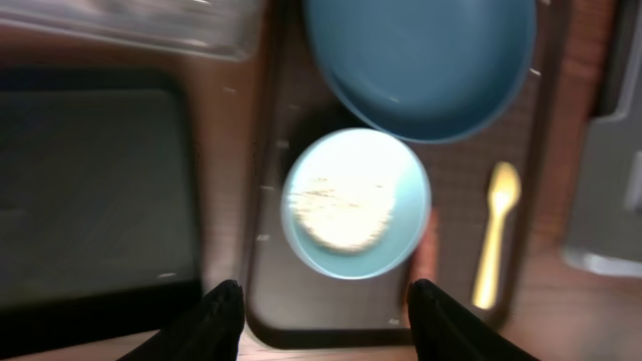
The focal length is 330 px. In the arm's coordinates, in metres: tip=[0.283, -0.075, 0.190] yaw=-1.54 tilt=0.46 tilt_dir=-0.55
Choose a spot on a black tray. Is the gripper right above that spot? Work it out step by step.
Black tray: at (101, 230)
Going straight down, the gripper lands at: (262, 203)
Offset right in the picture ~ -0.124 m
Offset up in the picture ~ -0.018 m
Picture right, in the arm's axes = (cos(yaw), sin(yaw)) = (cos(-1.54), sin(-1.54)) = (0.031, -1.000)
Picture up, in the arm's axes = (-sin(yaw), cos(yaw)) = (1.000, 0.031)
Move = offset right * picture right + offset up * picture up = -0.124 * (0.031, -1.000) + (-0.018) * (1.000, 0.031) = (-0.022, 0.123) m
New position = tip + move = (0.283, -0.075) + (-0.022, 0.123) = (0.261, 0.048) m
Distance to move = sqrt((-0.022)**2 + 0.123**2) = 0.125 m
Lined up (within 0.02 m)? 0.125 >= 0.02, so no
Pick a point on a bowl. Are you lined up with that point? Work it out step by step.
Bowl: at (355, 151)
Going straight down, the gripper lands at: (262, 203)
Offset right in the picture ~ 0.077 m
Offset up in the picture ~ 0.046 m
Picture right, in the arm's axes = (cos(yaw), sin(yaw)) = (cos(-1.54), sin(-1.54)) = (0.031, -1.000)
Picture up, in the arm's axes = (-sin(yaw), cos(yaw)) = (1.000, 0.031)
Move = offset right * picture right + offset up * picture up = 0.077 * (0.031, -1.000) + 0.046 * (1.000, 0.031) = (0.048, -0.076) m
New position = tip + move = (0.283, -0.075) + (0.048, -0.076) = (0.331, -0.151) m
Distance to move = sqrt(0.048**2 + (-0.076)**2) = 0.090 m
Lined up (within 0.02 m)? 0.090 >= 0.02, so no
